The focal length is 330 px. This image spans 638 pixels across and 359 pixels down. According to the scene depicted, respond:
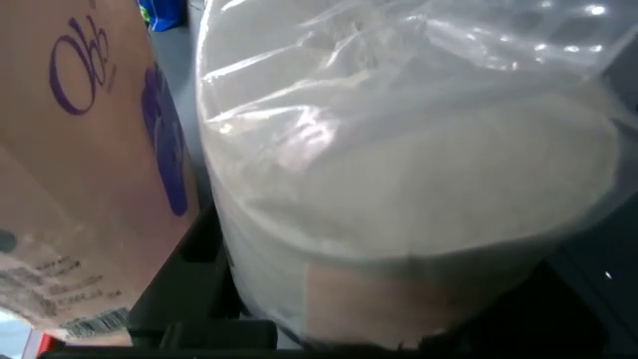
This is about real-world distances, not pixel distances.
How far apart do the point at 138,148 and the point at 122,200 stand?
2.1cm

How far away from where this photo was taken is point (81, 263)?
123 mm

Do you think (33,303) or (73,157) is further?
(33,303)

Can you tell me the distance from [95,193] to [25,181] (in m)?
0.02

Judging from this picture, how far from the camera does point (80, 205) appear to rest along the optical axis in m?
0.11

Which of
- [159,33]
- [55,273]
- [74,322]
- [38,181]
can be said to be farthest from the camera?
[159,33]

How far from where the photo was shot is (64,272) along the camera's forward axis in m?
0.12

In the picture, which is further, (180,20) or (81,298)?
(180,20)

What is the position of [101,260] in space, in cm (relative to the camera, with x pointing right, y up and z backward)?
(-8.3, -3.0, -12.8)

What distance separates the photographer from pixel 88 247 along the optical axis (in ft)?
0.40

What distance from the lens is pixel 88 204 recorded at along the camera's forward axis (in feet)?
0.38

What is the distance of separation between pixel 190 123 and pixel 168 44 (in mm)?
170

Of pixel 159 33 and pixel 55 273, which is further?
pixel 159 33

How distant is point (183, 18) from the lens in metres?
0.47

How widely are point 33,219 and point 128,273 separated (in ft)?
0.16

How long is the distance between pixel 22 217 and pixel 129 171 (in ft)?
0.12

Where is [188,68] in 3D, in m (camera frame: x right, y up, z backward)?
(-0.149, 0.130, -0.385)

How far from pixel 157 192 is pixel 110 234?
0.03m

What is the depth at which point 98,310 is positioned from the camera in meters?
0.15

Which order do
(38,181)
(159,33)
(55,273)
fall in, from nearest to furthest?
(38,181) → (55,273) → (159,33)

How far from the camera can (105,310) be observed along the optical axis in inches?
5.88

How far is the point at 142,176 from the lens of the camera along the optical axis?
13.5cm

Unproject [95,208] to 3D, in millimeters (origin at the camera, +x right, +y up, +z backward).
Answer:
(-79, -10, -118)
